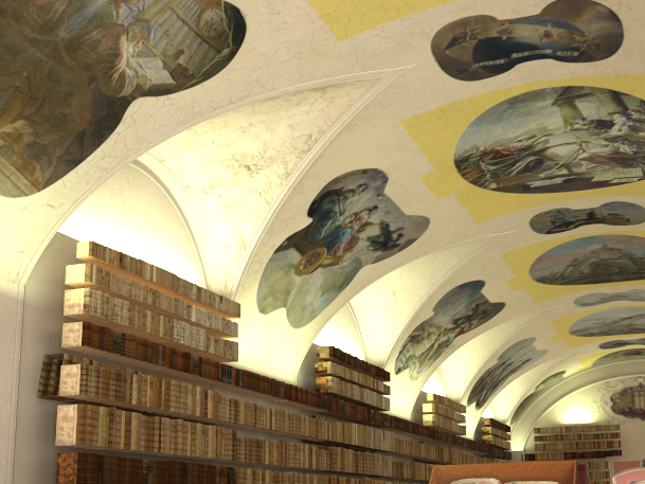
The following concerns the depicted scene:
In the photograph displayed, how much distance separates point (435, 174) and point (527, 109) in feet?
7.53

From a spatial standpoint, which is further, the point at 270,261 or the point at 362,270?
the point at 362,270

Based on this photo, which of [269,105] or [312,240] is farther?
[312,240]

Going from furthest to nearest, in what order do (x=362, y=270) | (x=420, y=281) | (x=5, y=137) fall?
(x=420, y=281), (x=362, y=270), (x=5, y=137)

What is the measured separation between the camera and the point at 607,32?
464 inches

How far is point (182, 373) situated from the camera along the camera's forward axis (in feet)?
43.0

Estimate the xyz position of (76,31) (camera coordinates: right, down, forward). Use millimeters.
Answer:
(-2421, -2076, 9733)

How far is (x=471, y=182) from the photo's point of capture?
16.7 metres

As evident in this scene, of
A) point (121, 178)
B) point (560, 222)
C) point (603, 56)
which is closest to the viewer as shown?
point (603, 56)

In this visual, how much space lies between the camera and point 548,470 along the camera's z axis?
25.0ft

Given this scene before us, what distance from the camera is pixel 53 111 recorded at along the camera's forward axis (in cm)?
1027

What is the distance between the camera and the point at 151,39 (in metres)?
10.4

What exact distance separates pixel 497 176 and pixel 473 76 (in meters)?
3.85

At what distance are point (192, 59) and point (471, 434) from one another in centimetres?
2360

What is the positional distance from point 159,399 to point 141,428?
553 millimetres

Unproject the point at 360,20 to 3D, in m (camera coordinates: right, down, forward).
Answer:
(0.46, -2.61, 11.36)

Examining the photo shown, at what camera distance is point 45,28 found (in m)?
9.48

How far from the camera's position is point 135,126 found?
11241mm

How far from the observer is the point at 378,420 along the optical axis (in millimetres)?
20600

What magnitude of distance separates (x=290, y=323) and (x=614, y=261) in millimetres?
9441

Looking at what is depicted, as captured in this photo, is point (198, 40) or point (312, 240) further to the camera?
point (312, 240)

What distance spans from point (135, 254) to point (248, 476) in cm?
383

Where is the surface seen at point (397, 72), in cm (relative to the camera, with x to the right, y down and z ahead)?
(101, -224, 1263)
